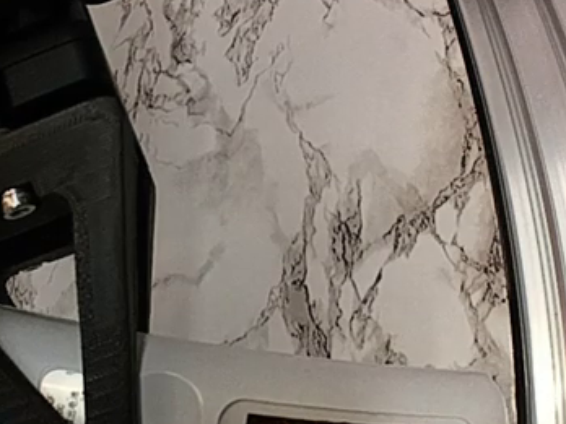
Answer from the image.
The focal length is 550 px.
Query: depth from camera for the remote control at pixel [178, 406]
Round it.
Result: The estimated depth of the remote control at pixel [178, 406] from the camera is 11 centimetres.
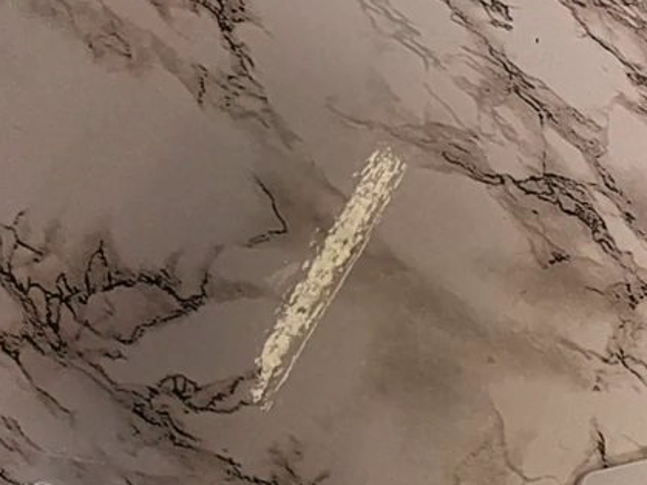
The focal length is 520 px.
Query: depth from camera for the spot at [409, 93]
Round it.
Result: The estimated depth of the spot at [409, 93] from the camera is 15 centimetres.
